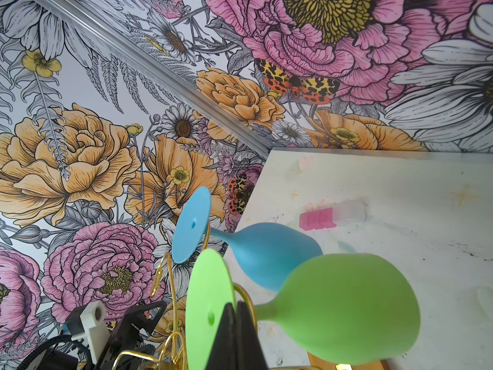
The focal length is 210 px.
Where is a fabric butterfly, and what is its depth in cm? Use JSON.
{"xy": [316, 88], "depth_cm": 38.2}
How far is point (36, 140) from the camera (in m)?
0.523
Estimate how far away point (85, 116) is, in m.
0.556
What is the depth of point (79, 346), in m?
0.364
